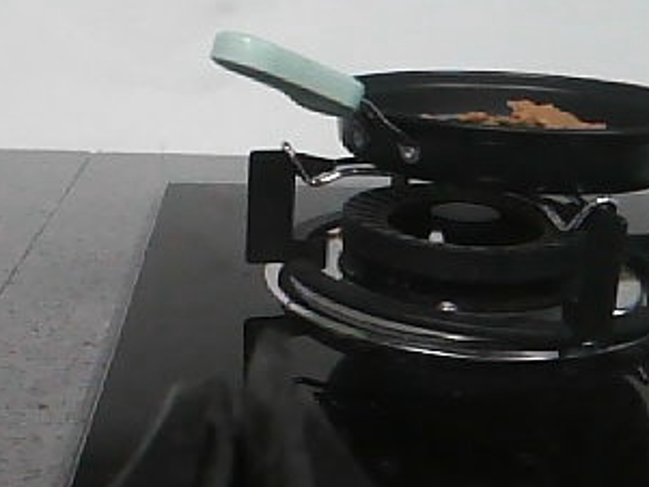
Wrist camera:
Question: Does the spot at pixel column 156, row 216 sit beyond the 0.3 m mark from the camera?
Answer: yes

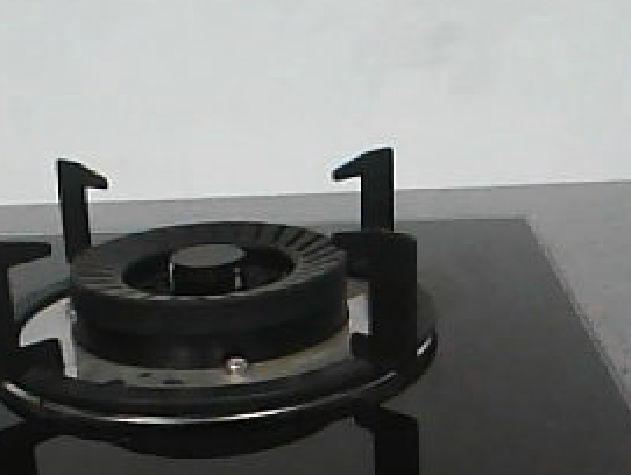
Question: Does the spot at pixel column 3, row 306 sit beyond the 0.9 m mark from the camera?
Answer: no

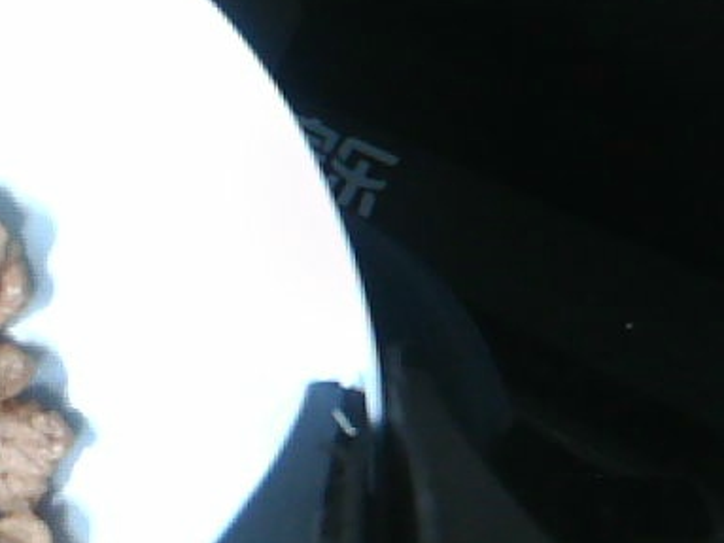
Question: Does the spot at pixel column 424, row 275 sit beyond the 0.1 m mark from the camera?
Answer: yes

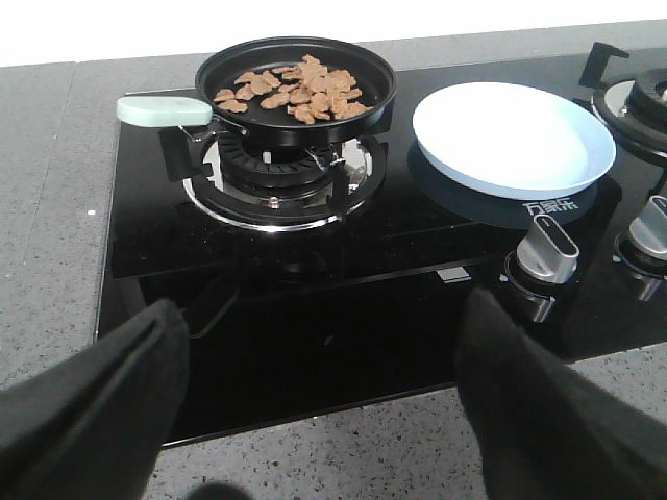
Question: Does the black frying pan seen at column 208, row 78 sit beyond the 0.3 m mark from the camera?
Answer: yes

